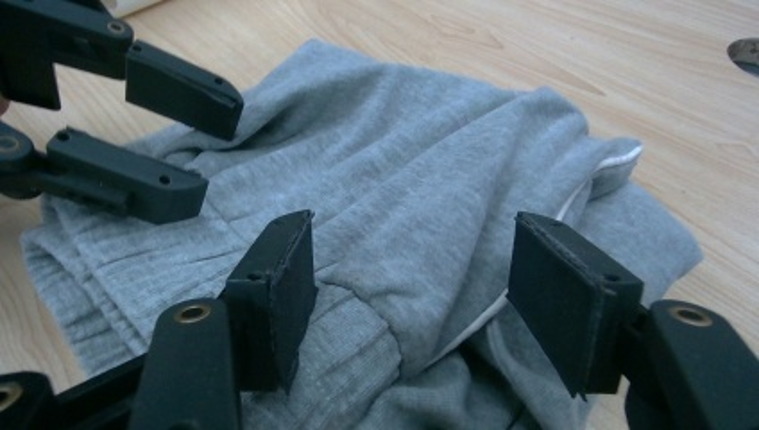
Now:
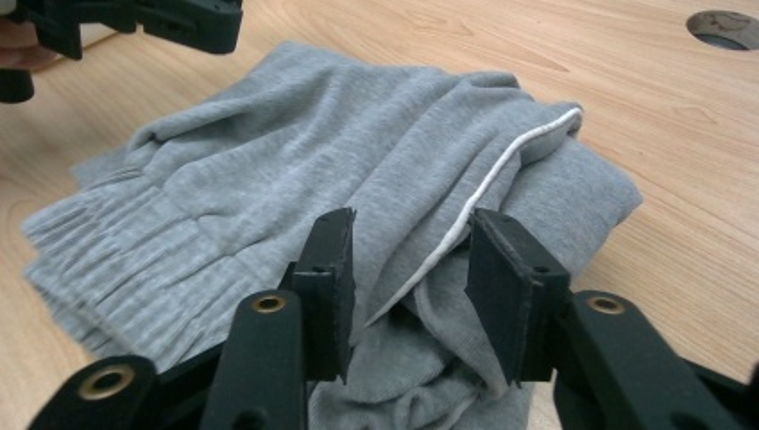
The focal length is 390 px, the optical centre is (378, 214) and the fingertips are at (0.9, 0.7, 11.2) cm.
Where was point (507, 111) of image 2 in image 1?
[567, 138]
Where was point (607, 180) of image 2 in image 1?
[672, 232]
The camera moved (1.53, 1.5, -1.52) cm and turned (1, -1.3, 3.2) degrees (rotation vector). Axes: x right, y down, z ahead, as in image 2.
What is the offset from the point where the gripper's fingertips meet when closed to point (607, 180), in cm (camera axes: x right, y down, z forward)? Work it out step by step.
Same point in image 1: (672, 232)
Lens distortion: small
Corrected for the turn = (672, 232) rotated by (-1, 1.3, -3.2) degrees = (687, 222)
Disparity in x = 687 - 607 = 80 px
Pixels from centre = 687 - 378 = 309 px
Depth = (focal length * move right - pixels from centre * move ahead) / disparity = (390 * 1.53 - 309 * (-1.52)) / 80 = (596.7 - (-469.68)) / 80 = 1066.38 / 80 = 13.3 cm
Right of the camera = (x - centre x) * depth / focal length = (607 - 378) * 13.3 / 390 = 7.8 cm
Down from the camera = (y - centre y) * depth / focal length = (180 - 214) * 13.3 / 390 = -1.2 cm
From the fingertips = (right, down, depth) - fingertips = (7.8, -1.2, 13.3) - (0.9, 0.7, 11.2) = (6.9, -1.9, 2.1) cm
Would the fingertips close on that exact spot? no
